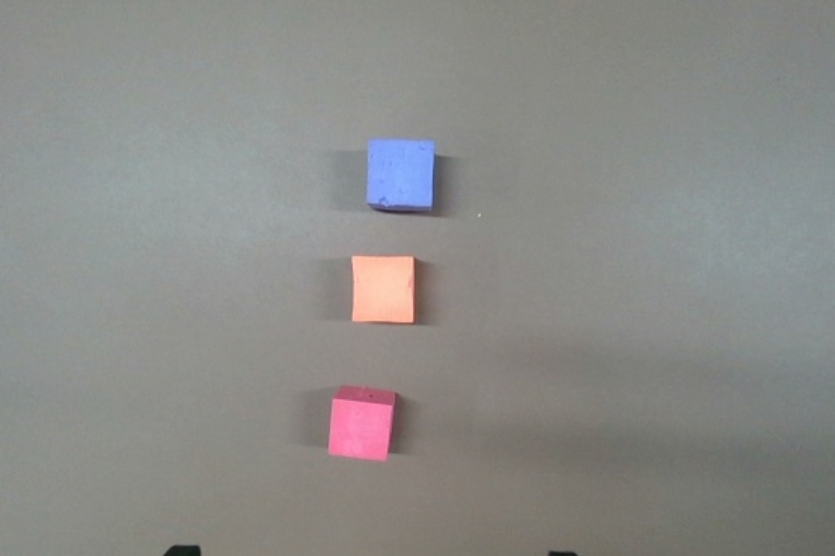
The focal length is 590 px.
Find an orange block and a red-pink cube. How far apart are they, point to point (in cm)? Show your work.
Orange block: pixel (385, 288), depth ≈ 55.9 cm
Red-pink cube: pixel (362, 425), depth ≈ 58.7 cm
Gap across the image ≈ 13.6 cm
Depth gap = 58.7 - 55.9 = 2.8 cm
Total distance = √(gap across the image² + depth gap²) = √(13.6² + 2.8²) = 13.9 cm
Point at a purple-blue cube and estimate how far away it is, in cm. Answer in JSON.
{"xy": [401, 174], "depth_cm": 54.0}
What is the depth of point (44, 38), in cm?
58.1
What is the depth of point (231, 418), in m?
0.645
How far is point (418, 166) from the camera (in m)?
0.540
